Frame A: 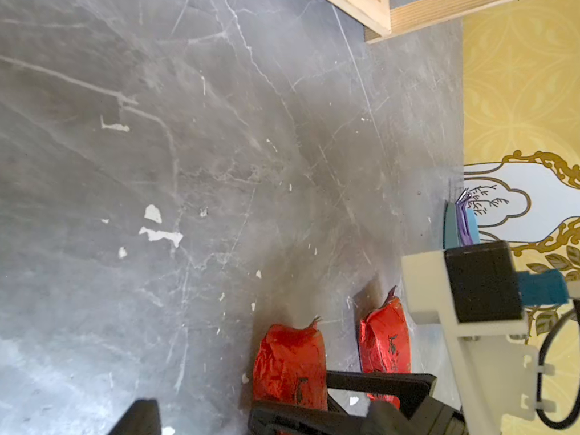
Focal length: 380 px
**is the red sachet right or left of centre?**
Right.

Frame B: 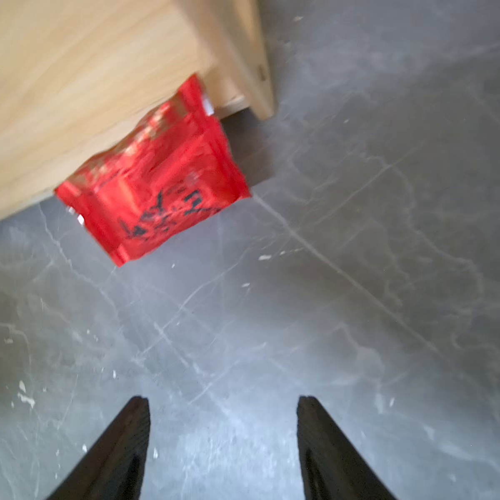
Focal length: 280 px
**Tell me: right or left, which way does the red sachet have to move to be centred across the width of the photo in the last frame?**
Right.

